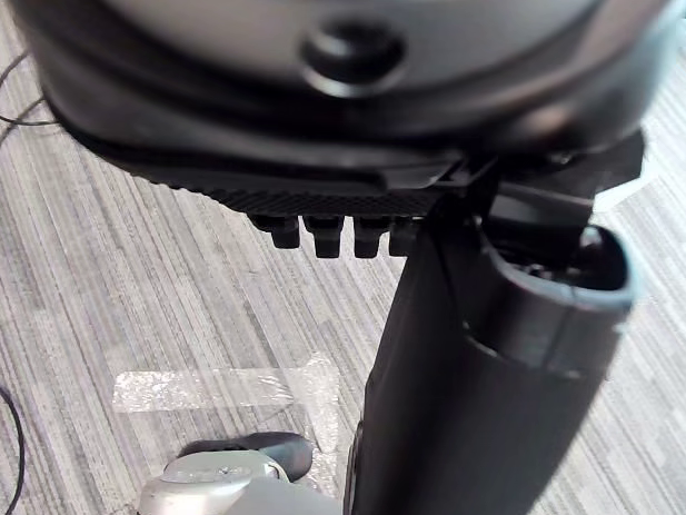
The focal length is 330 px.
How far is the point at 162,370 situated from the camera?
558mm

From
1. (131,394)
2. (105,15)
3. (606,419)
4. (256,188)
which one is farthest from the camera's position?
(606,419)

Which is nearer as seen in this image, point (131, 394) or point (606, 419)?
point (131, 394)

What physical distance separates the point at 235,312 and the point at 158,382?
16.5 cm

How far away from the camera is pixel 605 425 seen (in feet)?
2.256

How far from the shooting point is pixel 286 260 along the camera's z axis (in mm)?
657

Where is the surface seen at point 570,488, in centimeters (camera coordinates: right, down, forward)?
(45.0, 45.6, 60.9)

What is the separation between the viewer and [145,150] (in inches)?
2.15

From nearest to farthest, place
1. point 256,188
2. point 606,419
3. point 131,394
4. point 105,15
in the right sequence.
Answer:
1. point 105,15
2. point 256,188
3. point 131,394
4. point 606,419

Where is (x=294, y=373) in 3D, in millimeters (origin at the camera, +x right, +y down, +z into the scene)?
(-90, 215, 603)

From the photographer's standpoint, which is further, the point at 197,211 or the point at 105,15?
the point at 197,211

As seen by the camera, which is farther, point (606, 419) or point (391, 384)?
point (606, 419)

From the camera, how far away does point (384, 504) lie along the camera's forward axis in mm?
64

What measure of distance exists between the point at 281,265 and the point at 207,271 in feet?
0.443

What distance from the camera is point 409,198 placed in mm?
68

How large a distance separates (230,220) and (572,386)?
0.663m

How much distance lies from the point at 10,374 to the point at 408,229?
700mm

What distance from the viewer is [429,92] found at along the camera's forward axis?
0.150 feet

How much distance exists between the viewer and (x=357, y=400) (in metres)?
0.619

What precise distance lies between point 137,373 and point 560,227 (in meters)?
0.654

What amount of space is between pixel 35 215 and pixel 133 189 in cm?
15.9

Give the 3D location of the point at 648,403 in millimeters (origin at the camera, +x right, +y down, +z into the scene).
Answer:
(753, 358, 764)

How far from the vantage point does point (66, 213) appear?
59.5cm
